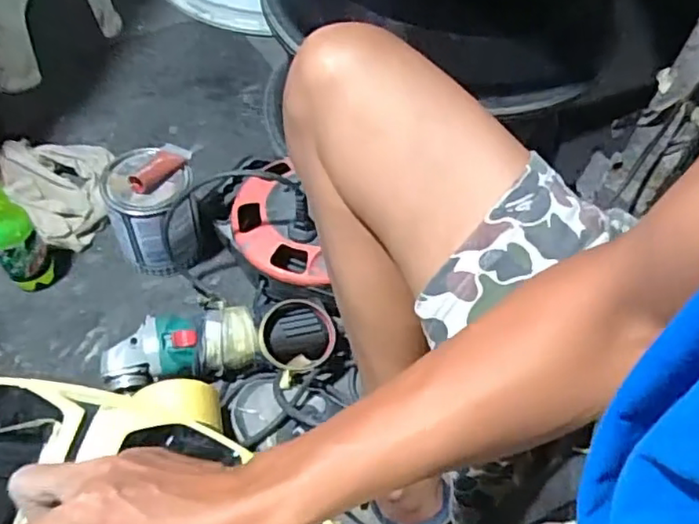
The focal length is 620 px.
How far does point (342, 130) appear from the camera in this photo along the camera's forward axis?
0.438m

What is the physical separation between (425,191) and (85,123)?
2.407 feet

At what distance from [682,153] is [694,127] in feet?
0.095

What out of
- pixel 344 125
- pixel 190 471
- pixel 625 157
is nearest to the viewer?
pixel 190 471

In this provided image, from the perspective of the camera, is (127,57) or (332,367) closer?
(332,367)

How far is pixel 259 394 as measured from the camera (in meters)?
0.679

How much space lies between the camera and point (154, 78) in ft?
3.418

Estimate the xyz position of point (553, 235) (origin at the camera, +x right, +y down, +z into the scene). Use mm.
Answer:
(139, -18, 423)

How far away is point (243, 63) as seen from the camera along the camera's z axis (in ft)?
3.523

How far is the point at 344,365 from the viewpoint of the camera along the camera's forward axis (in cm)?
74.9

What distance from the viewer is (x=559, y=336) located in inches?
12.50

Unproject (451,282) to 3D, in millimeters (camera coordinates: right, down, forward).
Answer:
(71, 15, 435)

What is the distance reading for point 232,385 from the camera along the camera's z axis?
72.4cm

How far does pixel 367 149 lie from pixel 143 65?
2.499 ft

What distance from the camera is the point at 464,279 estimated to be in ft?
1.413

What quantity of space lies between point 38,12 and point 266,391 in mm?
707

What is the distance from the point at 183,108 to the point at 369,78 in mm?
637

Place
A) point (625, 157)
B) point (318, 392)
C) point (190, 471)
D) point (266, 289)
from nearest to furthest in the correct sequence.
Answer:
point (190, 471), point (625, 157), point (318, 392), point (266, 289)

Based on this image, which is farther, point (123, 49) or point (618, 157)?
point (123, 49)

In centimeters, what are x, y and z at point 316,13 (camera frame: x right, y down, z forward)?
(-4.0, -30.2, 75.6)

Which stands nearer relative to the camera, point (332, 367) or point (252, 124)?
point (332, 367)

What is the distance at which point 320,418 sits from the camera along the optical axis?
665mm

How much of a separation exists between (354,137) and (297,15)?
388mm
